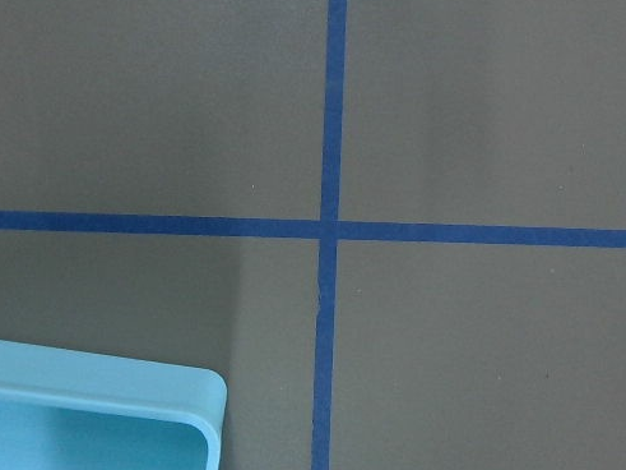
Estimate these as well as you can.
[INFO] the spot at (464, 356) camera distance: 326 mm.
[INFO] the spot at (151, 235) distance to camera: 321 mm.
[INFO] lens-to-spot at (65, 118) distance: 319 mm.
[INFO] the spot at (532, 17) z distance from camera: 323 mm.
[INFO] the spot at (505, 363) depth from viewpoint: 327 mm.
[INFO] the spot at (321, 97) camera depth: 322 mm.
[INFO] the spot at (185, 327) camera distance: 322 mm.
